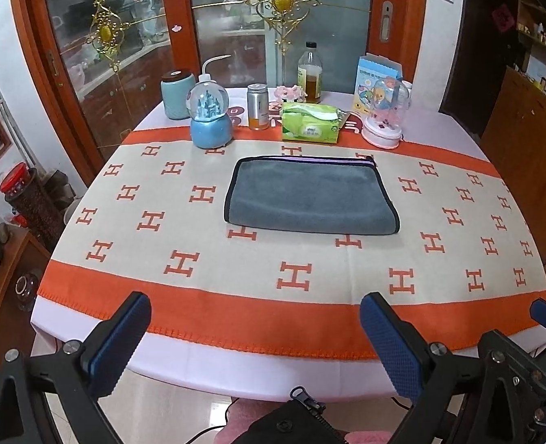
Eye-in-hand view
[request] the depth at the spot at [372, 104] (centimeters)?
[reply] about 53 centimeters
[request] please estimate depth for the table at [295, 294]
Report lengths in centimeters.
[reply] about 34 centimeters
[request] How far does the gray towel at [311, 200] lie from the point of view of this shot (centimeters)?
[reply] about 44 centimeters
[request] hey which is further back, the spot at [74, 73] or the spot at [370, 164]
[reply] the spot at [74, 73]
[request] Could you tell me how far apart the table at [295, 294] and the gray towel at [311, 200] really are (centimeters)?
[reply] about 17 centimeters
